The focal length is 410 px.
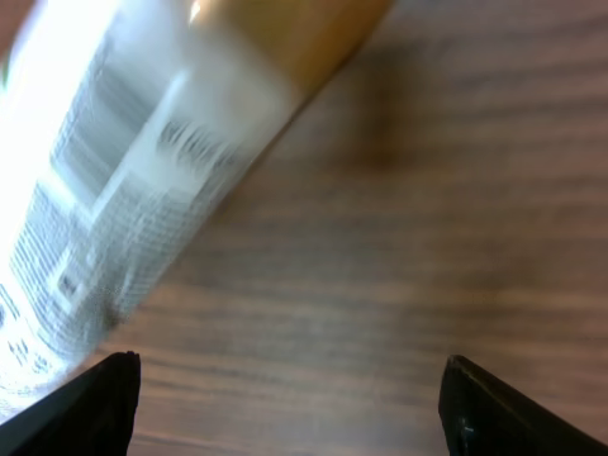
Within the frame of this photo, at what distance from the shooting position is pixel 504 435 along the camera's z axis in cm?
6.9

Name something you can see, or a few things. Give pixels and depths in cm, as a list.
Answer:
- tube [103,190]: 7.4 cm

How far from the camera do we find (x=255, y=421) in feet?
0.498

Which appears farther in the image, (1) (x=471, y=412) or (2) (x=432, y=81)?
(2) (x=432, y=81)

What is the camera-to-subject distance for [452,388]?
90 millimetres

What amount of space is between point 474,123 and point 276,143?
0.052 metres

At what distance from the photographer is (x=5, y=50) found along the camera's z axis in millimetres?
114

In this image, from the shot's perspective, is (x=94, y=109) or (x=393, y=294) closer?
(x=94, y=109)

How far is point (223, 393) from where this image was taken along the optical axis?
149 mm

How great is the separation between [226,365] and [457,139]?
10.5cm

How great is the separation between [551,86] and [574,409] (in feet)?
0.328

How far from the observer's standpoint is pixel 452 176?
111mm

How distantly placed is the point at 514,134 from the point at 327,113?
0.157 feet

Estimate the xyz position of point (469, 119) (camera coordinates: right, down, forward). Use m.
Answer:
(0.042, -0.028, 0.106)

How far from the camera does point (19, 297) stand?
88 millimetres

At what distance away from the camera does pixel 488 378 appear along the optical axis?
81 mm

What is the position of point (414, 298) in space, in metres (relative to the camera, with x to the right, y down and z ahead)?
(0.033, 0.021, 0.125)

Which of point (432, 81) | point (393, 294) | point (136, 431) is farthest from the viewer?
point (136, 431)
